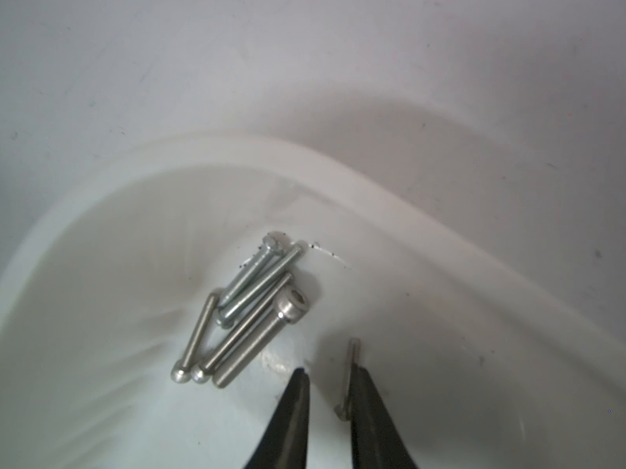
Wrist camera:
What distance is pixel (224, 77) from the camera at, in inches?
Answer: Approx. 4.6 in
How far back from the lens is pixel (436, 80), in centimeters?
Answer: Approx. 10.3 cm
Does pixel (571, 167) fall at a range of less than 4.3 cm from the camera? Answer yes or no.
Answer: No
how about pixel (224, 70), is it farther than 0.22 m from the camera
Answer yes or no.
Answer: No
